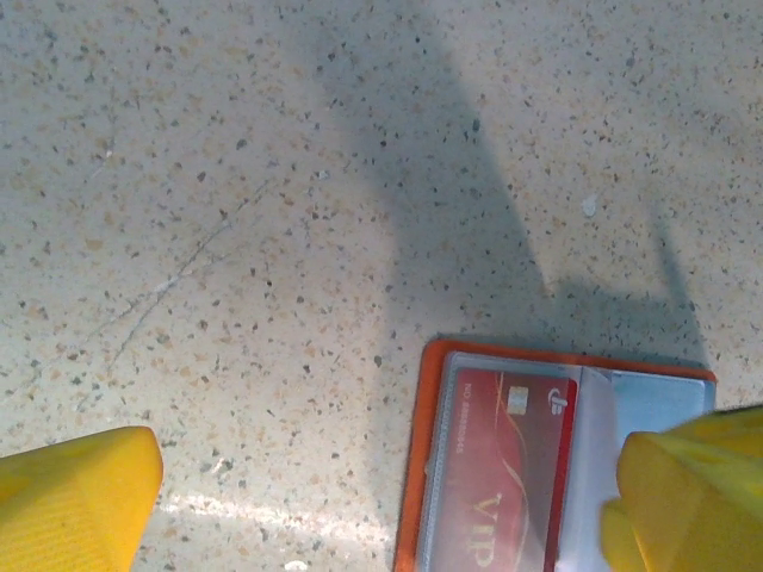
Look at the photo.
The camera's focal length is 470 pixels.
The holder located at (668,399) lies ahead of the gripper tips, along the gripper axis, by 9.4 cm.
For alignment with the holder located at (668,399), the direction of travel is right.
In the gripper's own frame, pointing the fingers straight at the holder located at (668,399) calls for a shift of 12.4 cm to the right and 6.5 cm down.
